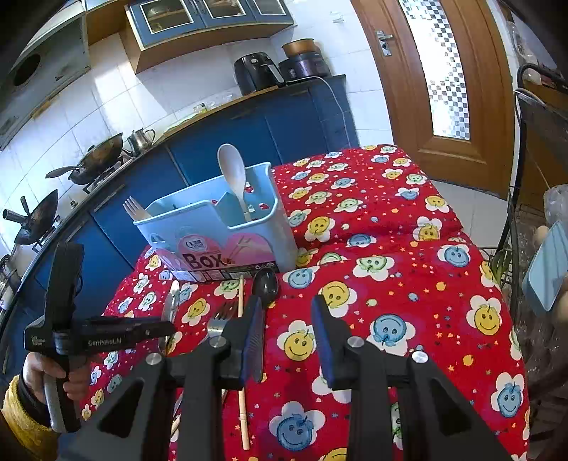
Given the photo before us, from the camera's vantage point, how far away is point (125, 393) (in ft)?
0.144

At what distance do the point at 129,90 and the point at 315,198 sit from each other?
131.5cm

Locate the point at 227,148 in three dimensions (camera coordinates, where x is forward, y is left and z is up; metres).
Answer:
(0.210, 0.061, 0.105)

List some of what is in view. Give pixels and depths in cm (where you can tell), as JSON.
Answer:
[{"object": "fork", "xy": [133, 209], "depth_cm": 24.1}, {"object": "wooden door", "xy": [447, 71]}, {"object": "white spoon", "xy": [233, 174], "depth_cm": 22.5}, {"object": "black spoon", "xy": [265, 284], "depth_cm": 21.3}]

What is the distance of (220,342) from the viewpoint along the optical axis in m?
0.076

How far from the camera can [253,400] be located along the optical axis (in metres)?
0.138

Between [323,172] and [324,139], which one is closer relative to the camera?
[323,172]

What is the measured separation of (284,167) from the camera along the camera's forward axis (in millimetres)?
482

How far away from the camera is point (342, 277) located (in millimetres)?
199

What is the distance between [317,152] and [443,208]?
3.611 feet

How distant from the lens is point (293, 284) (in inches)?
8.56

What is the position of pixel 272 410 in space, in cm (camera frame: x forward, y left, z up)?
(12.8, 0.9, -12.1)

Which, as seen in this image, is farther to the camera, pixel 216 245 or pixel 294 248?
pixel 294 248

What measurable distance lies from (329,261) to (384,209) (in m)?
0.097

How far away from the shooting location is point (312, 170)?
41.3 centimetres

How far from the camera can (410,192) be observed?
0.259m

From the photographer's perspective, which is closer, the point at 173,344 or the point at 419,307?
the point at 419,307

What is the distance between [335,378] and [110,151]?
3.424 feet
